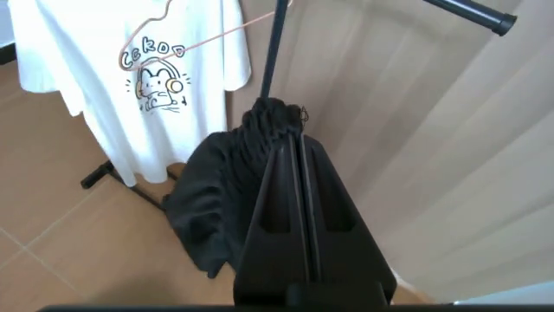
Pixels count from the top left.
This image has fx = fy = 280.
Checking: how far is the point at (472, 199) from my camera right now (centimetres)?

87.5 cm

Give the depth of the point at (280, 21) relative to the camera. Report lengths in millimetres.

489 mm

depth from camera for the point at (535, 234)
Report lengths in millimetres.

846 mm

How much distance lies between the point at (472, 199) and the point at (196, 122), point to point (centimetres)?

91.4 cm

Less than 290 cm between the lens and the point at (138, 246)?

Yes

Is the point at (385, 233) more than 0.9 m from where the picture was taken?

Yes

